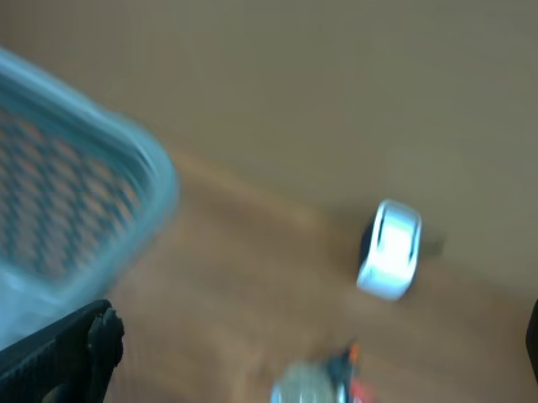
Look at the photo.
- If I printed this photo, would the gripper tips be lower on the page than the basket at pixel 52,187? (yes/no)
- Yes.
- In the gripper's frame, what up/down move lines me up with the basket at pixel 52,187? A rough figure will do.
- 10 centimetres down.
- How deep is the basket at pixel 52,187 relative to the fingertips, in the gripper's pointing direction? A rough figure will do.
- 27 centimetres.
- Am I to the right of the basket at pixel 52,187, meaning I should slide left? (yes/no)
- Yes.
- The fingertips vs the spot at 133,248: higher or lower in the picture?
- Lower.
